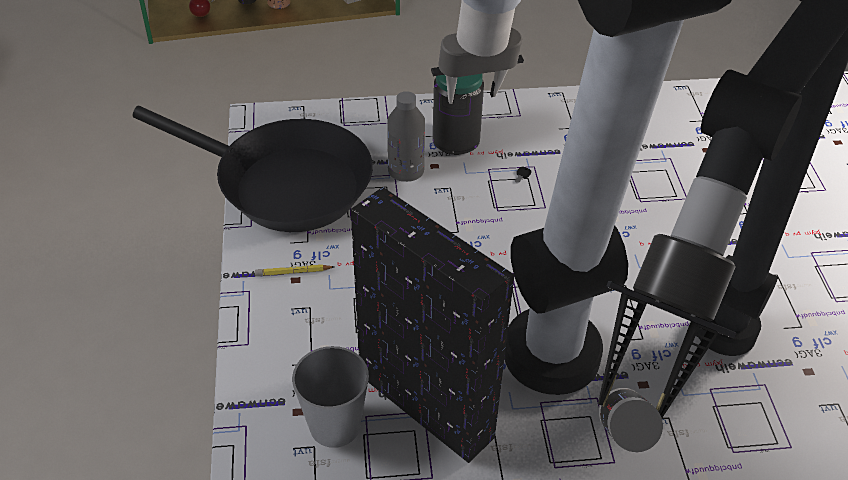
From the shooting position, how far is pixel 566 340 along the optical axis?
124.8cm

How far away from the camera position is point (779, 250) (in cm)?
147.8

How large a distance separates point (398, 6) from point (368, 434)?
2.328 m

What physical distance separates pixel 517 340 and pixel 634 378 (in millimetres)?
164

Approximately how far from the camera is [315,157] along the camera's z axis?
1.603 m

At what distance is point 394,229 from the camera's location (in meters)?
1.061

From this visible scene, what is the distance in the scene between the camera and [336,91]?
305.8cm

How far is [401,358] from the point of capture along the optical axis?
1191mm

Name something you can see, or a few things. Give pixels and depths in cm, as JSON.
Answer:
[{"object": "pan", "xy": [284, 170], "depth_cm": 158.0}, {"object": "cup", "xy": [331, 387], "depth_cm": 124.8}]

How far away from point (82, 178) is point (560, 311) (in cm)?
194.2

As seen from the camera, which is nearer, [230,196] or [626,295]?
[626,295]

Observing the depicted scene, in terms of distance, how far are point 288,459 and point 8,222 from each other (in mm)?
1741

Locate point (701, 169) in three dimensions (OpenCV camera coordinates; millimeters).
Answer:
(253, -64, 895)

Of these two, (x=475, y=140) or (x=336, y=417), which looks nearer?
(x=336, y=417)

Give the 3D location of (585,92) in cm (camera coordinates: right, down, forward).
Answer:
(15.7, -14.4, 95.8)

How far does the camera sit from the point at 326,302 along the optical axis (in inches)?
54.88

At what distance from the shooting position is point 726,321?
131.5 centimetres

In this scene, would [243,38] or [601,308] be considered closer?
[601,308]
